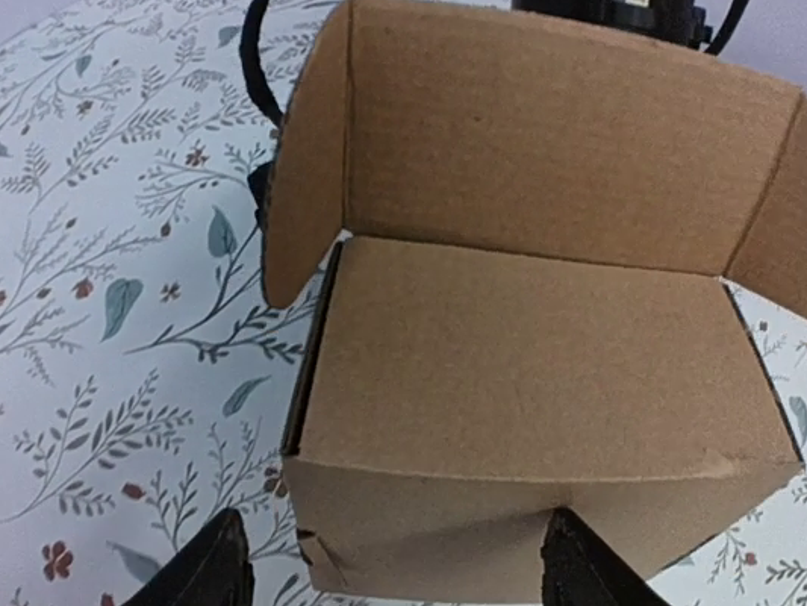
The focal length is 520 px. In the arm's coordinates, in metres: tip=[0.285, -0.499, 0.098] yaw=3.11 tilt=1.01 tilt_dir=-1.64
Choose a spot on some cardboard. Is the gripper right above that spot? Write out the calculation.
Cardboard: at (548, 187)
Spot straight below the gripper: (393, 544)
Offset right in the picture ≈ 0.035 m
Offset up in the picture ≈ 0.073 m
Picture right, in the arm's axes = (cos(yaw), sin(yaw)) = (cos(3.11), sin(3.11)) = (-1.000, 0.032)
Picture up, in the arm's axes = (-sin(yaw), cos(yaw)) = (-0.032, -1.000)
Move = offset right × picture right + offset up × picture up = 0.035 × (-1.000, 0.032) + 0.073 × (-0.032, -1.000) = (-0.037, -0.072) m
New position = tip + move = (0.285, -0.499) + (-0.037, -0.072) = (0.248, -0.571) m
Length of the move = √((-0.037)² + (-0.072)²) = 0.081 m
Lined up (within 0.02 m)? 0.081 ≥ 0.02, so no
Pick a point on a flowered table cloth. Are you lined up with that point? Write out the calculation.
Flowered table cloth: at (105, 364)
Spot straight below the gripper: (393, 544)
Offset right in the picture ≈ -0.126 m
Offset up in the picture ≈ 0.071 m
Picture right, in the arm's axes = (cos(yaw), sin(yaw)) = (cos(3.11), sin(3.11)) = (-1.000, 0.032)
Picture up, in the arm's axes = (-sin(yaw), cos(yaw)) = (-0.032, -1.000)
Move = offset right × picture right + offset up × picture up = -0.126 × (-1.000, 0.032) + 0.071 × (-0.032, -1.000) = (0.124, -0.075) m
New position = tip + move = (0.285, -0.499) + (0.124, -0.075) = (0.409, -0.574) m
Length of the move = √(0.124² + (-0.075)²) = 0.145 m
Lined up (within 0.02 m)? 0.145 ≥ 0.02, so no
